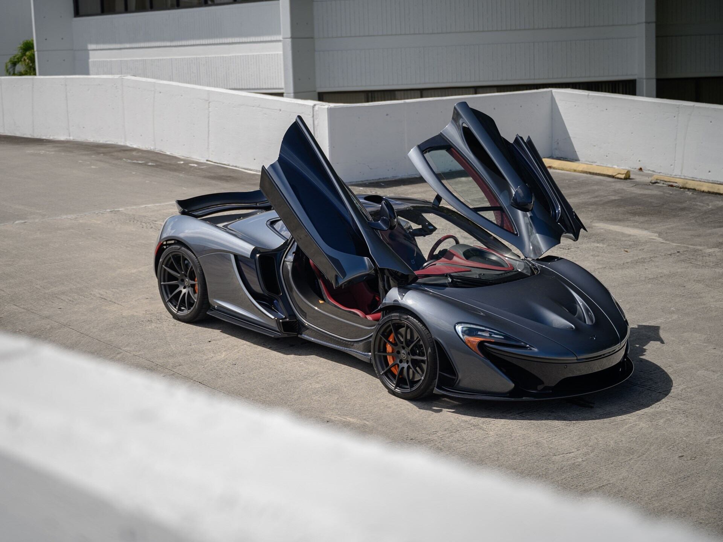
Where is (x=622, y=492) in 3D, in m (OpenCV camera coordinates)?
(1.35, 1.15, 4.33)

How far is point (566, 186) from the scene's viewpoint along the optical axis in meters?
13.8

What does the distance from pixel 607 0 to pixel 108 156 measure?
1291cm

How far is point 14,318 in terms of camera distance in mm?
7141

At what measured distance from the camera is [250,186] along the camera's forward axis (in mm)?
13578

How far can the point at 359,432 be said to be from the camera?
5051mm

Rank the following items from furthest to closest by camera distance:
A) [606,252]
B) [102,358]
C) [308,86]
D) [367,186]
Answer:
[308,86]
[367,186]
[606,252]
[102,358]

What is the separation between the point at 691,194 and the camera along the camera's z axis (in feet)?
42.9

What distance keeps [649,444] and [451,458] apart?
1182 millimetres

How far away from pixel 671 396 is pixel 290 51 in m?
16.3

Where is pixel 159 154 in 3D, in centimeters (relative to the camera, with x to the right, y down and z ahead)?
(-396, -229, 1639)

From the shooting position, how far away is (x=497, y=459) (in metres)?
4.69

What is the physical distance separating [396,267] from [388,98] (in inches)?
638

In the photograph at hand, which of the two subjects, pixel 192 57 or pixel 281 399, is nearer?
pixel 281 399

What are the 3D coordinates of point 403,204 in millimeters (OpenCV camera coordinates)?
(315, -500, 6324)

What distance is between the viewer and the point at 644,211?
11.9 metres

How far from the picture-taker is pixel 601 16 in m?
21.0

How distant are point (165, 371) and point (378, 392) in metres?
1.55

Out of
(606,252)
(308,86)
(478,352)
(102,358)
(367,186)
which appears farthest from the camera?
(308,86)

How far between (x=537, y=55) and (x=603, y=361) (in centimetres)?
1691

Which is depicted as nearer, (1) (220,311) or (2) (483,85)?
(1) (220,311)

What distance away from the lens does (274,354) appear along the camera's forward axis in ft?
21.0

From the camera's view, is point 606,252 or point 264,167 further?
point 606,252
